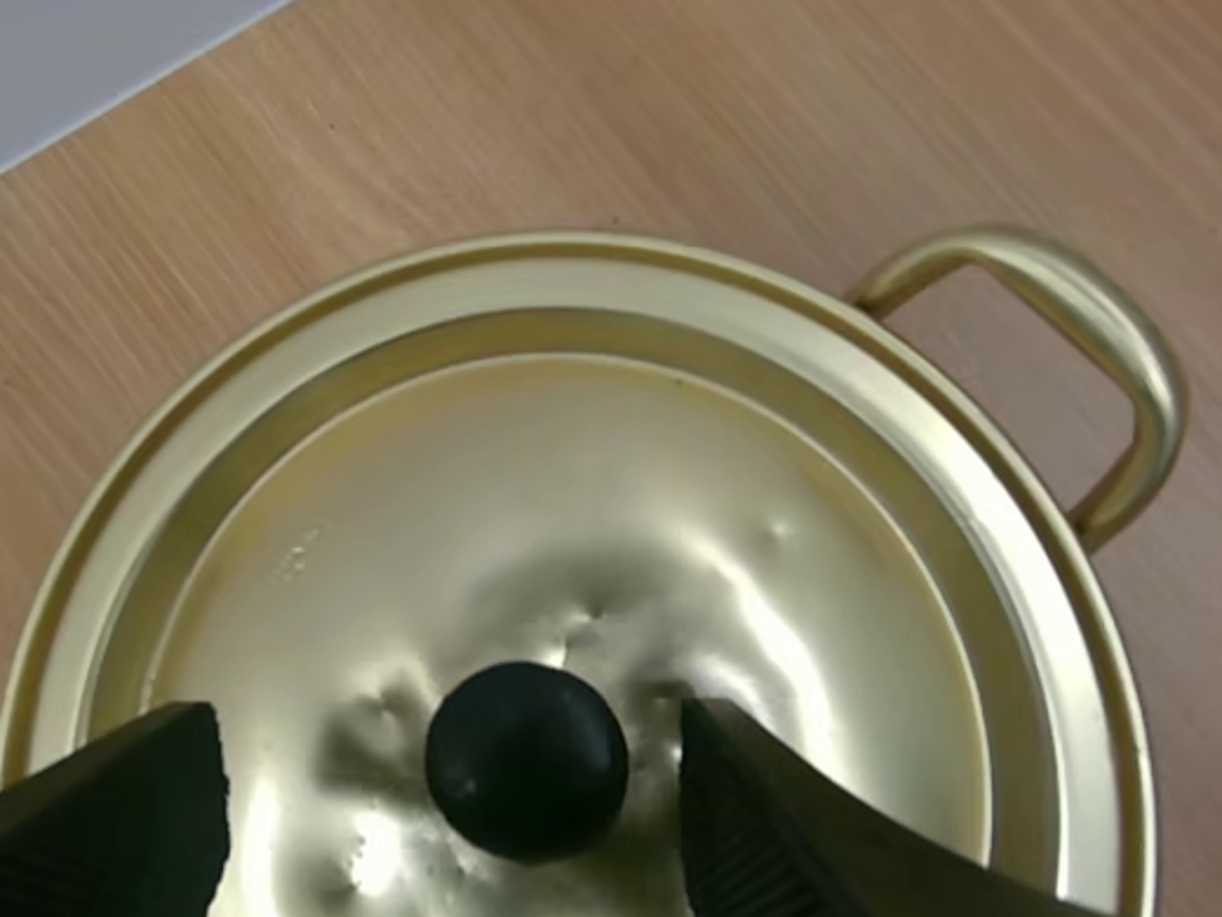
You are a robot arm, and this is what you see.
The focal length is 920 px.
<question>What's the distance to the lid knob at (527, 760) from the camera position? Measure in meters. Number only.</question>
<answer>0.108</answer>
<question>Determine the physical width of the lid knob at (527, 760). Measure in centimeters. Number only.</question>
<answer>2.6</answer>
